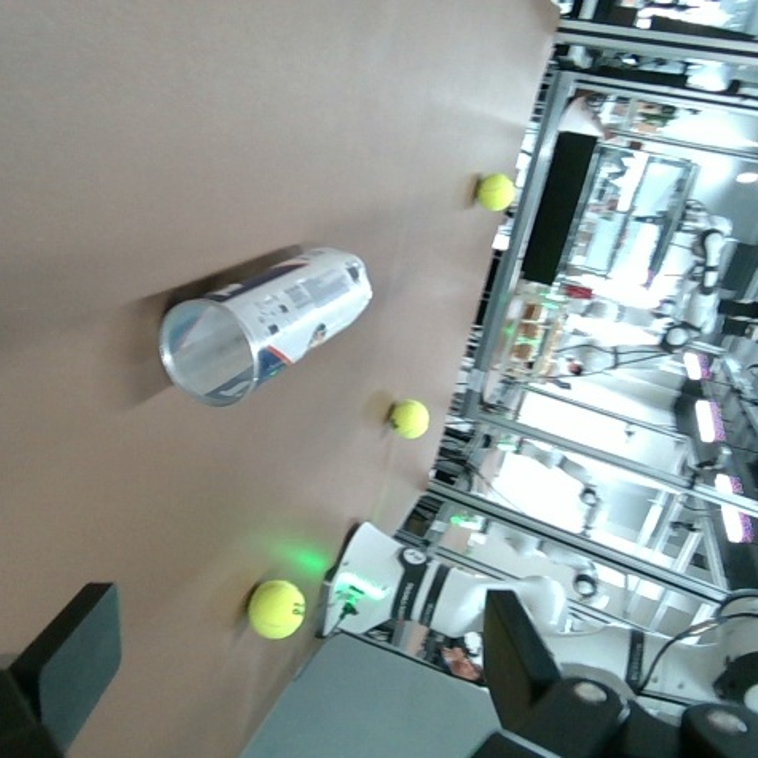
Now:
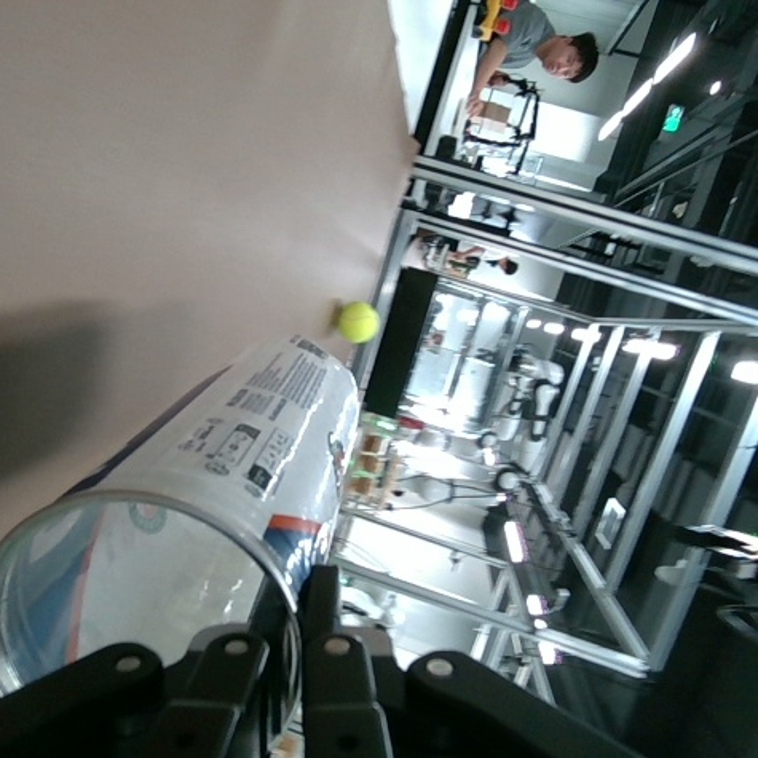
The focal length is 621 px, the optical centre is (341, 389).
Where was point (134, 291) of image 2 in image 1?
[314, 180]
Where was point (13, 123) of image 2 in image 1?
[256, 103]
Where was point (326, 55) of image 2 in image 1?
out of view
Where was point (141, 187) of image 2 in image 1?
[313, 118]
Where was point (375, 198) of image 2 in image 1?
[512, 71]
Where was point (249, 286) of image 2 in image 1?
[390, 169]
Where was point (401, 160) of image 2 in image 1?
[541, 27]
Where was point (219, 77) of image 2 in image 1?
[355, 35]
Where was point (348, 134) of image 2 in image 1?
[470, 29]
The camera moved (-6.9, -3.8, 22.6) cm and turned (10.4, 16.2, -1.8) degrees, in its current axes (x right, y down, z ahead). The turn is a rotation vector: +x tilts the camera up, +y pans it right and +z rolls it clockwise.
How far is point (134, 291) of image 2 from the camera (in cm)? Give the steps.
Same point in image 1: (314, 180)
Lens distortion: small
With the camera's turn undone = (314, 180) rotated by (-10.4, -16.2, 1.8) degrees = (141, 289)
Shift in x = 141 - 134 = 7 px, too small to triangulate
Depth by eye: about 32.1 cm
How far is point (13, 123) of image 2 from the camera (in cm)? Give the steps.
Same point in image 1: (256, 103)
Lens distortion: small
With the camera's turn undone = (256, 103) rotated by (-10.4, -16.2, 1.8) degrees = (85, 209)
Shift in y = 209 - 123 = 86 px
Pixels from centre = 209 - 389 = -180 px
Depth = (focal length * move down - pixels from centre * move ahead) / shift = (621 * (-3.8) - (-180) * 22.6) / 86 = (-2359.8 - (-4068)) / 86 = 1708.2 / 86 = 19.9 cm
